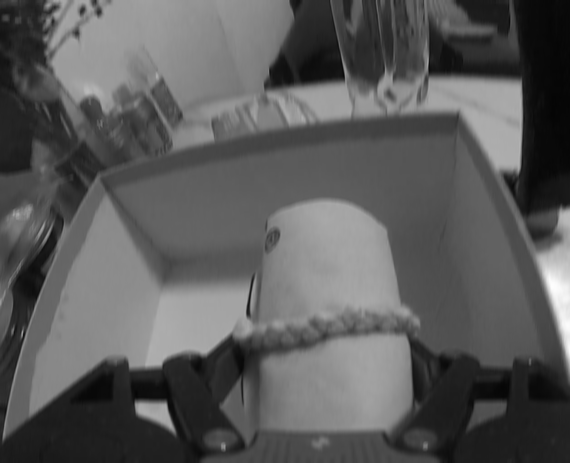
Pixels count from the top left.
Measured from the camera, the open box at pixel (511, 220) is 12.3 cm away.
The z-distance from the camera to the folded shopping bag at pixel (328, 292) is 11.8 cm.
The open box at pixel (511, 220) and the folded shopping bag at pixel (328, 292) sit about 8.7 cm from each other.
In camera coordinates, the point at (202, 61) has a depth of 62.6 cm.
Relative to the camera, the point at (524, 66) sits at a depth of 15.1 cm.
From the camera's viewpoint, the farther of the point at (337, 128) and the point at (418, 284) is the point at (418, 284).
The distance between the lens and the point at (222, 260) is 28.4 cm.
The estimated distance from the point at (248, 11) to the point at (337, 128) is 82.6 cm.
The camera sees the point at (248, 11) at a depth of 78.6 cm.
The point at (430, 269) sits 22.9 cm from the camera.
